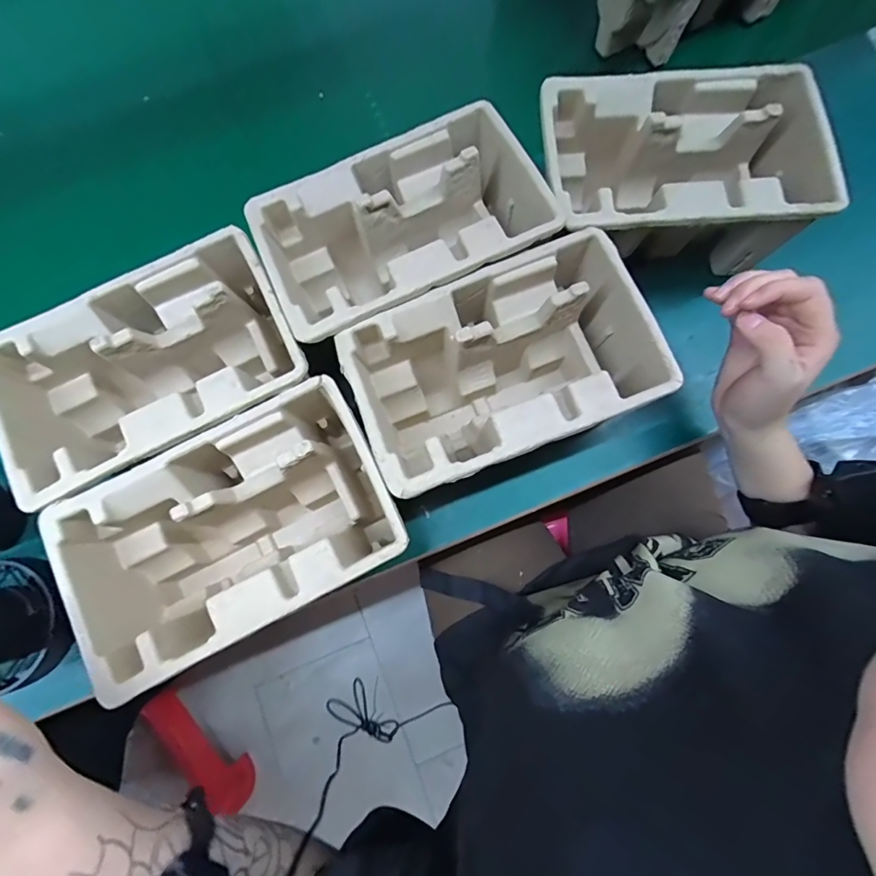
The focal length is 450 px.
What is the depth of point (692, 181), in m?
0.35
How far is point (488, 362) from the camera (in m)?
0.33
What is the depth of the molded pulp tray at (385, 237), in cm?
39.0
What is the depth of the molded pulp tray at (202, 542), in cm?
36.3
